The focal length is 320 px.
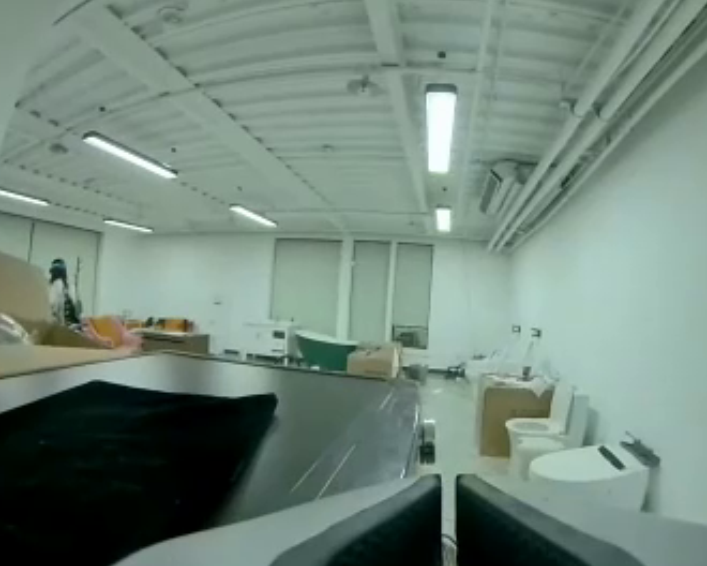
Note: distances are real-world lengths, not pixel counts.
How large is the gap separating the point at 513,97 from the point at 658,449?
2.906 m

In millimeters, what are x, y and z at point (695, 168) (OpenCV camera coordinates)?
(1842, -742, 1160)

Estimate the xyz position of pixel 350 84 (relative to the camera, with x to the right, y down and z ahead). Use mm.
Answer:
(-76, -1331, 2098)

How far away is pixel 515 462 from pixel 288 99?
12.539 ft

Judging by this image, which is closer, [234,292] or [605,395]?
[605,395]

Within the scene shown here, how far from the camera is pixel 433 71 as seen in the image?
2024 mm

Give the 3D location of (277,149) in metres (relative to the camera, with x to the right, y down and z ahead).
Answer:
(-1.008, -1.698, 4.194)

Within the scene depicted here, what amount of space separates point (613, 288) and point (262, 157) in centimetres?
432.7

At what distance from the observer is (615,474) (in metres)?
1.203

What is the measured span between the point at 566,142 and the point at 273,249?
207.18 inches

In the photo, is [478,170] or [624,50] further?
[478,170]

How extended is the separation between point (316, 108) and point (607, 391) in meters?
3.724

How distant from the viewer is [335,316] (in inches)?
233.26

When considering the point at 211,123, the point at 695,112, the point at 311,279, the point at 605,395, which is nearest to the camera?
the point at 695,112

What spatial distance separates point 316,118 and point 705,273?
358.6 centimetres

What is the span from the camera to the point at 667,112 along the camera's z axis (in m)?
1.404

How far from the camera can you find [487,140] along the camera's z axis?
317.2cm

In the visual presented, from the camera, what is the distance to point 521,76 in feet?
6.890

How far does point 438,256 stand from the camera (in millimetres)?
5555

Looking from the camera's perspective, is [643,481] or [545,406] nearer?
[643,481]

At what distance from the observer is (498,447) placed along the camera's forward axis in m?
2.663

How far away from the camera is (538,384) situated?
2616 millimetres

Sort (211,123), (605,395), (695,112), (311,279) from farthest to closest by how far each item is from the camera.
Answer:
(311,279)
(211,123)
(605,395)
(695,112)
